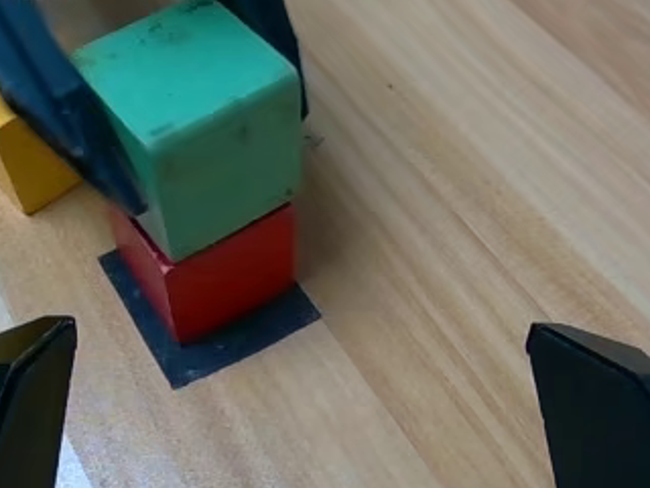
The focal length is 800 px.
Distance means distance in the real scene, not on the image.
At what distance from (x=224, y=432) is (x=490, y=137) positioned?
14.0 centimetres

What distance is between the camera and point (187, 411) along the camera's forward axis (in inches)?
8.64

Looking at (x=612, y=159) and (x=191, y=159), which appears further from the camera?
(x=612, y=159)

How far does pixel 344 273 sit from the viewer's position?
250mm

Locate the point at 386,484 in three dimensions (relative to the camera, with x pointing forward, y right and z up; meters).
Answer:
(0.209, 0.016, -0.063)

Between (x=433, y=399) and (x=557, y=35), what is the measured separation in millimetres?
163

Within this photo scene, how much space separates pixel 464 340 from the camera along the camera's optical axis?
0.777 feet

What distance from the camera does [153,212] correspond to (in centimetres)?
19.0

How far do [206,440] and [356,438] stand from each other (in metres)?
0.04

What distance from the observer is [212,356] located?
23.1 centimetres

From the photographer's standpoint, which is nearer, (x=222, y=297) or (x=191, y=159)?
(x=191, y=159)

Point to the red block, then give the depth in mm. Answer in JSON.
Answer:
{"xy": [214, 265], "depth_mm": 213}

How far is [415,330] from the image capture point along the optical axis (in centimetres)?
23.9

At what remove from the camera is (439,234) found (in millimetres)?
260

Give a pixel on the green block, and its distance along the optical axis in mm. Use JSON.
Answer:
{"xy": [198, 123], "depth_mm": 176}

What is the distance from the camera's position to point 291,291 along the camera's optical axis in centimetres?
24.5

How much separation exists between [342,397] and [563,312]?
0.233ft

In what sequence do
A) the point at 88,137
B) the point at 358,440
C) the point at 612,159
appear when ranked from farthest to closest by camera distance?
the point at 612,159 → the point at 358,440 → the point at 88,137

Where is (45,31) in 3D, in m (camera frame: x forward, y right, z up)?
(0.179, -0.063, 0.048)
